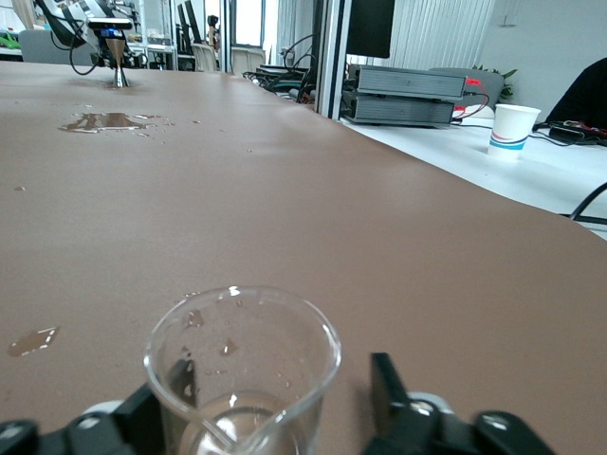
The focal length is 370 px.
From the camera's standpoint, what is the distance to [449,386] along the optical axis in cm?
16.5

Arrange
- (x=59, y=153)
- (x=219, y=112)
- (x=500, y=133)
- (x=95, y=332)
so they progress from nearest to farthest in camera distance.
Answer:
(x=95, y=332)
(x=59, y=153)
(x=500, y=133)
(x=219, y=112)

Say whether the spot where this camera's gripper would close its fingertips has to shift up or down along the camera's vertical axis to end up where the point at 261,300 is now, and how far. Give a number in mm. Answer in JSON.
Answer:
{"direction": "up", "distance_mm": 20}

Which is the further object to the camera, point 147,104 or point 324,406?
point 147,104

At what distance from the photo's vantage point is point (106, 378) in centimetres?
15.4

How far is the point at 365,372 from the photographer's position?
169 mm

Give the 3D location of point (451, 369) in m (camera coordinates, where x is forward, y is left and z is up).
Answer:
(0.174, -0.070, -0.067)

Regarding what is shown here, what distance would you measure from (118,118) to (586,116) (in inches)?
47.06

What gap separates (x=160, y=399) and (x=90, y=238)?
179 mm

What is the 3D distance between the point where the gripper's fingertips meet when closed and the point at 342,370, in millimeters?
29

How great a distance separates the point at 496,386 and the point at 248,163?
0.36 m

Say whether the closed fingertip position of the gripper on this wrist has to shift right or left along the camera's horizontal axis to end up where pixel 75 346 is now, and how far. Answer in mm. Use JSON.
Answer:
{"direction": "left", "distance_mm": 96}

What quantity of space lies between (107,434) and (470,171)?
54.9cm

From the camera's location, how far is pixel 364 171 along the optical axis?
0.46 m

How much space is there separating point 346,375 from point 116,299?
0.13 m

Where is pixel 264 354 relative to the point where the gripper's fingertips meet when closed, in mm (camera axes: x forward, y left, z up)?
(6, 9, 2)

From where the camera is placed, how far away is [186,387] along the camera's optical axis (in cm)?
14.7

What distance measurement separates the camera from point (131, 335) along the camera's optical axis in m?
0.18

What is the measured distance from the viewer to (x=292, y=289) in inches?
8.77

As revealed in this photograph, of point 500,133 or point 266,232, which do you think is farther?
point 500,133

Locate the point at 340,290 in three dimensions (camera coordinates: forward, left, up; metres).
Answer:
(0.226, -0.022, -0.038)

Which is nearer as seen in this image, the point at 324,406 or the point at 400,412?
the point at 400,412

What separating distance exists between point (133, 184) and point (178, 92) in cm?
73.1

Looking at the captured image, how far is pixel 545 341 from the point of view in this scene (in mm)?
196

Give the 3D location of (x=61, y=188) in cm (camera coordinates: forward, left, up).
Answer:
(33.3, 22.4, 3.8)

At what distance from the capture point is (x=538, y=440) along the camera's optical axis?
93 millimetres

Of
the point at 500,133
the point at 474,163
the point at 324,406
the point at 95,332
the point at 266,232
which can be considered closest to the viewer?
the point at 324,406
